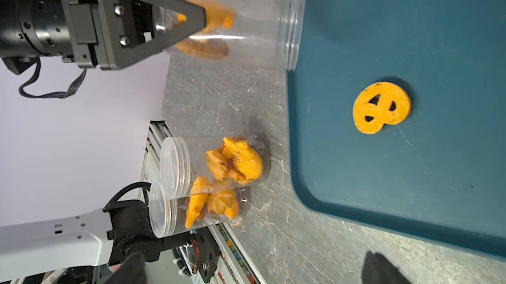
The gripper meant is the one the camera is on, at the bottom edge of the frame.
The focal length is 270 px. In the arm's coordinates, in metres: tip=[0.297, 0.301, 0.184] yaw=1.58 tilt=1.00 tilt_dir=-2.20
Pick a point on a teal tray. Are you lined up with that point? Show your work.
Teal tray: at (453, 5)
Going straight down, the gripper lands at: (437, 201)
Gap right in the picture ≈ 0.013 m
Gap up in the picture ≈ 0.132 m
Picture right, in the arm's axes = (cos(yaw), sin(yaw)) = (cos(1.58), sin(1.58)) = (-0.009, 1.000)
Picture up, in the arm's axes = (-sin(yaw), cos(yaw)) = (-1.000, -0.009)
Move = gap right × picture right + gap up × picture up = 0.013 × (-0.009, 1.000) + 0.132 × (-1.000, -0.009) = (-0.132, 0.012) m
New position = tip + move = (0.297, 0.301) + (-0.132, 0.012) = (0.165, 0.313) m
Length of the move = √((-0.132)² + 0.012²) = 0.133 m
Lined up (within 0.02 m)? 0.133 ≥ 0.02, so no
